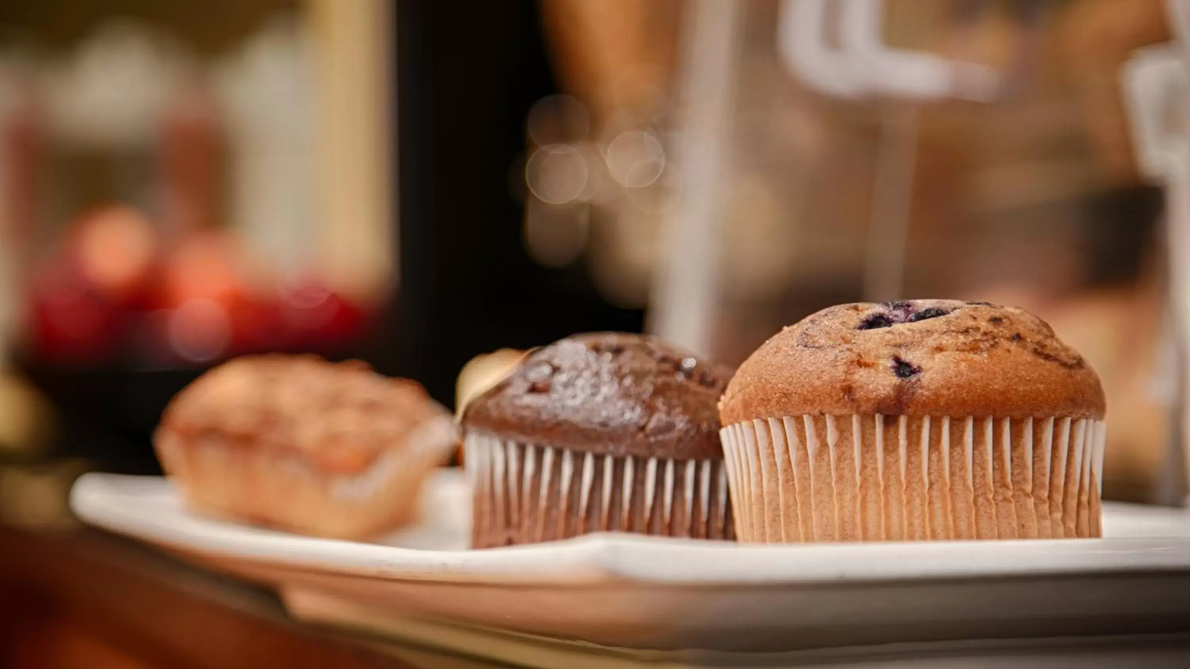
Q1. Longest side of the pleated paper liner at (913,479) — how long?
A1. 7.3 centimetres

Q2. The browned muffin crust at (915,364) length?
A2. 6.9 centimetres

Q3. Estimate the distance that separates the browned muffin crust at (915,364) and the pleated paper liner at (913,479).
A3. 2.2 centimetres

